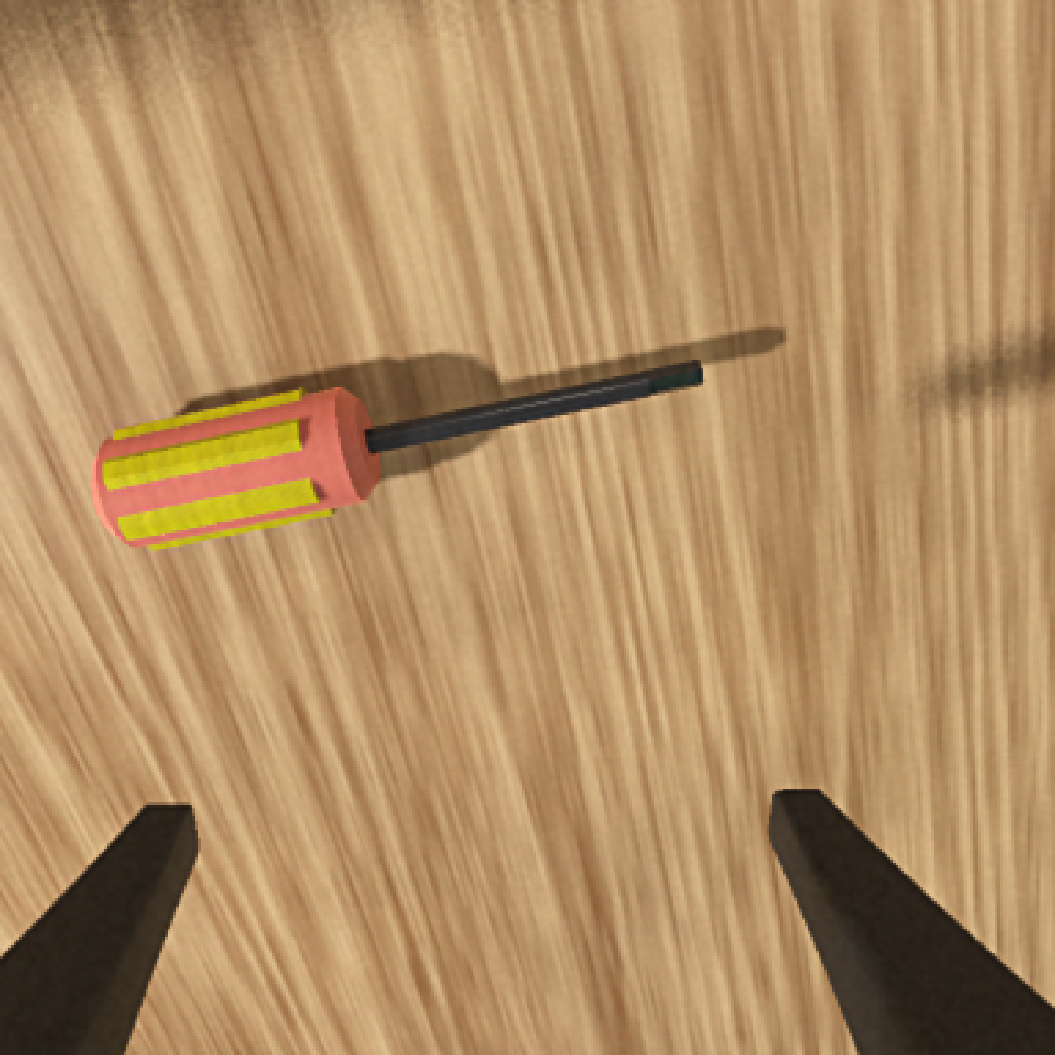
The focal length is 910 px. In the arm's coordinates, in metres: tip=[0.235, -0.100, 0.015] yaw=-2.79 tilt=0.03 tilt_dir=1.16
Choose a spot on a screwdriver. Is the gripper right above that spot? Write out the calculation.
Screwdriver: at (298, 454)
Where the gripper would land: (486, 519)
Gap right in the picture ≈ -0.034 m
Gap up in the picture ≈ 0.022 m
Picture right, in the arm's axes = (cos(yaw), sin(yaw)) = (cos(-2.79), sin(-2.79)) = (-0.939, -0.344)
Picture up, in the arm's axes = (-sin(yaw), cos(yaw)) = (0.344, -0.939)
Move = gap right × picture right + gap up × picture up = -0.034 × (-0.939, -0.344) + 0.022 × (0.344, -0.939) = (0.039, -0.009) m
New position = tip + move = (0.235, -0.100) + (0.039, -0.009) = (0.274, -0.109) m
Length of the move = √(0.039² + (-0.009)²) = 0.040 m
Lined up (within 0.02 m)? 0.040 ≥ 0.02, so no
